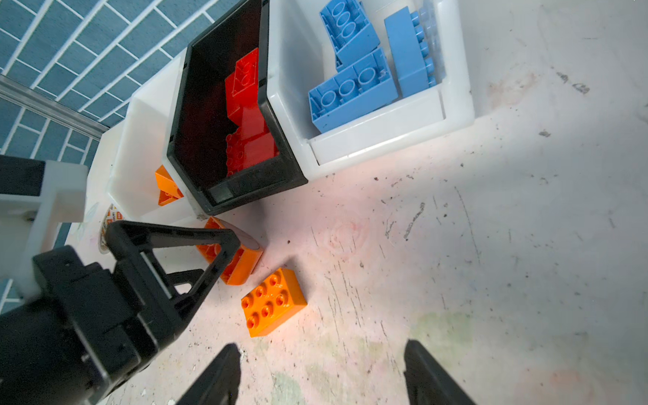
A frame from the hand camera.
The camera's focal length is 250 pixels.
Q1. Checking: how far is the point at (237, 309) from my camera right now in cm?
A1. The depth is 23.8 cm.

Q2. What's the camera's distance to the point at (98, 290) in cm?
A2. Around 11.2 cm.

Q3. Can you tell how far the point at (493, 13) is from the camera in cm?
A3. Approximately 20.8 cm.

Q4. Please report the distance between the lens and the point at (341, 24). (Unit: cm)
A4. I'd say 21.3 cm.

